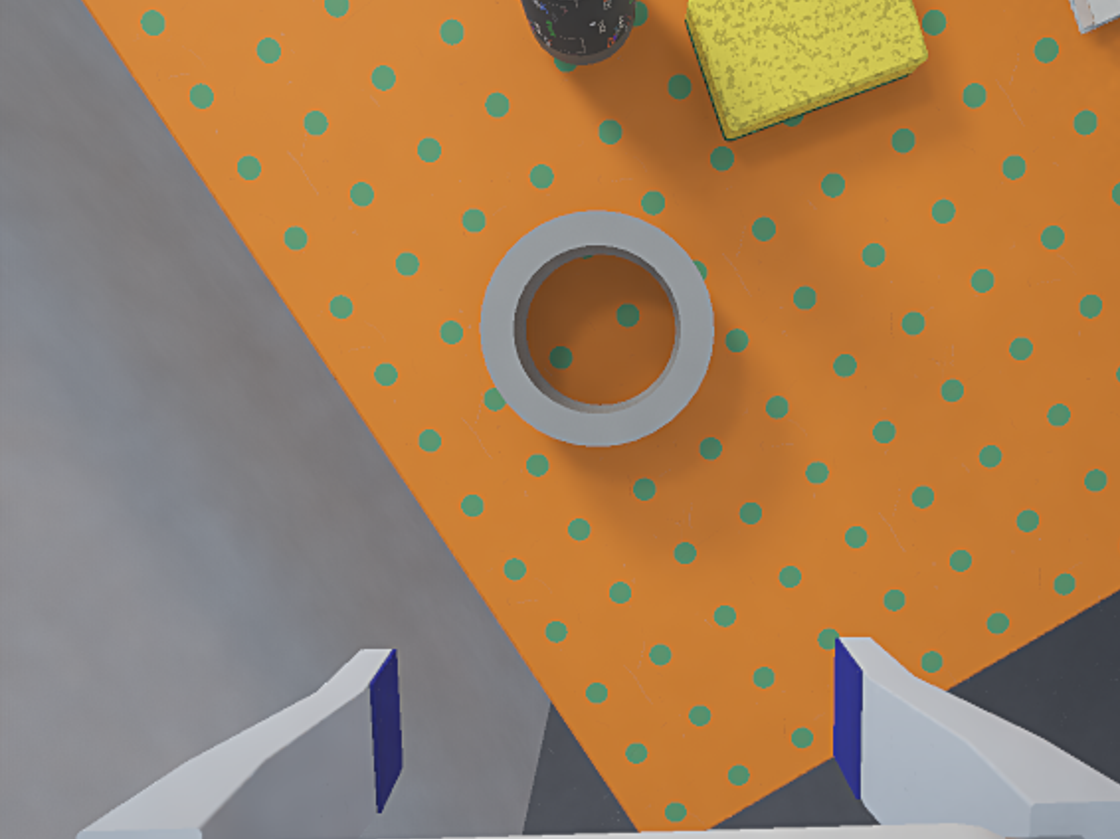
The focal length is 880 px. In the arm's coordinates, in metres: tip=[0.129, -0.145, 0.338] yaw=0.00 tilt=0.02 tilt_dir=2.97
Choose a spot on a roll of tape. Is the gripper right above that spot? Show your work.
Roll of tape: pixel (515, 307)
Where the gripper would land: (626, 465)
Offset right in the picture ≈ -0.048 m
Offset up in the picture ≈ 0.080 m
Picture right, in the arm's axes = (cos(yaw), sin(yaw)) = (cos(0.00), sin(0.00)) = (1.000, 0.000)
Picture up, in the arm's axes = (-sin(yaw), cos(yaw)) = (0.000, 1.000)
Move = offset right × picture right + offset up × picture up = -0.048 × (1.000, 0.000) + 0.080 × (0.000, 1.000) = (-0.048, 0.080) m
Target = tip + move = (0.129, -0.145) + (-0.048, 0.080) = (0.081, -0.065) m
Length of the move = √((-0.048)² + 0.080²) = 0.093 m
Lined up (within 0.02 m)? 0.093 ≥ 0.02, so no
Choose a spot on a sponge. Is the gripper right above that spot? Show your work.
Sponge: pixel (800, 42)
Where the gripper would land: (626, 465)
Offset right in the picture ≈ 0.084 m
Offset up in the picture ≈ 0.198 m
Picture right, in the arm's axes = (cos(yaw), sin(yaw)) = (cos(0.00), sin(0.00)) = (1.000, 0.000)
Picture up, in the arm's axes = (-sin(yaw), cos(yaw)) = (0.000, 1.000)
Move = offset right × picture right + offset up × picture up = 0.084 × (1.000, 0.000) + 0.198 × (0.000, 1.000) = (0.084, 0.198) m
Target = tip + move = (0.129, -0.145) + (0.084, 0.198) = (0.213, 0.053) m
Length of the move = √(0.084² + 0.198²) = 0.215 m
Lined up (within 0.02 m)? 0.215 ≥ 0.02, so no
